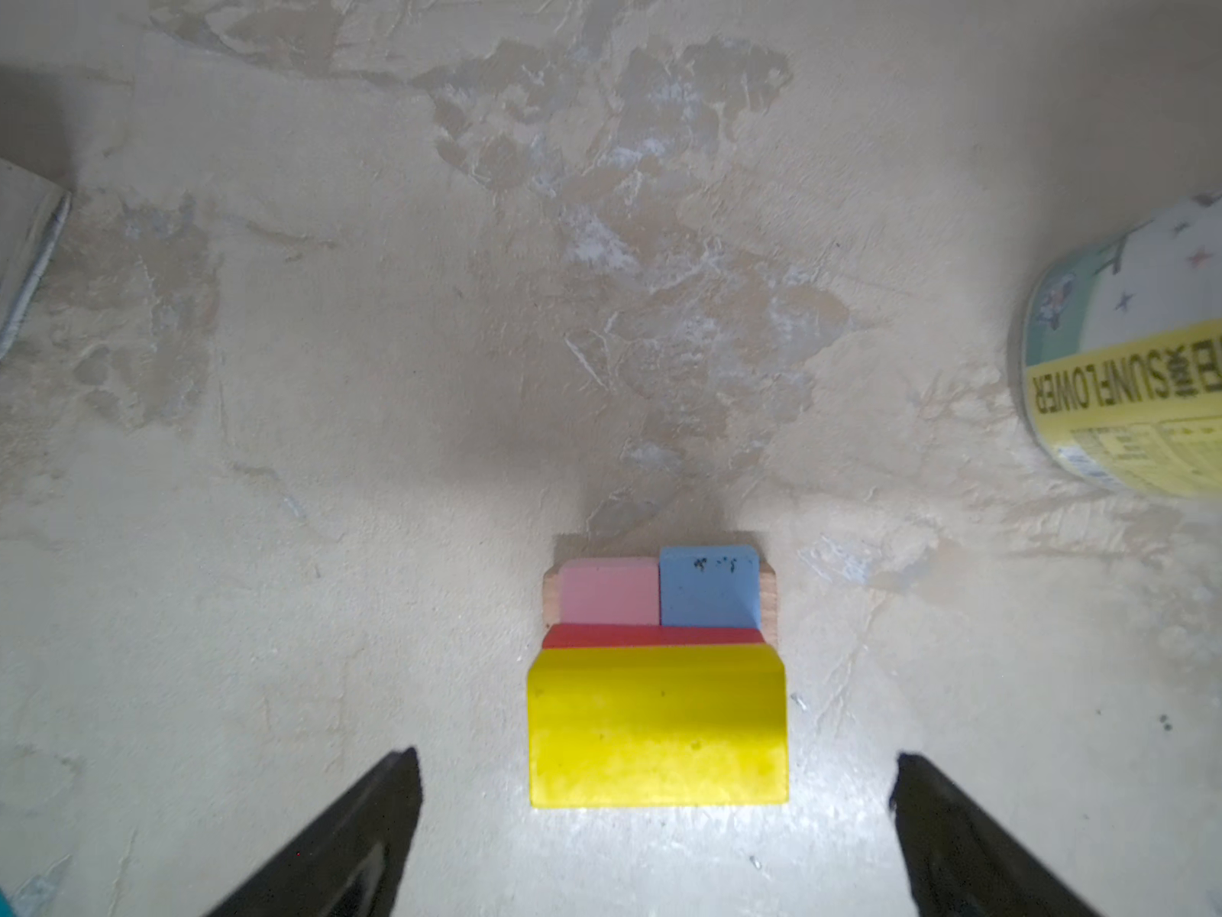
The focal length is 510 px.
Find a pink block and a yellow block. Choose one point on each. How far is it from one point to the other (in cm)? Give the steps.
Pink block: pixel (606, 587), depth ≈ 15.0 cm
Yellow block: pixel (651, 724), depth ≈ 11.8 cm
Offset in the image plane ≈ 2.5 cm
Depth offset = 15.0 - 11.8 = 3.2 cm
Straight-line distance = √(offset in the image plane² + depth offset²) = √(2.5² + 3.2²) = 4.1 cm
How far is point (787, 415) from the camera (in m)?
0.179
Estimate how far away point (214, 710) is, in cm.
18.3
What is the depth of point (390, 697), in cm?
18.1
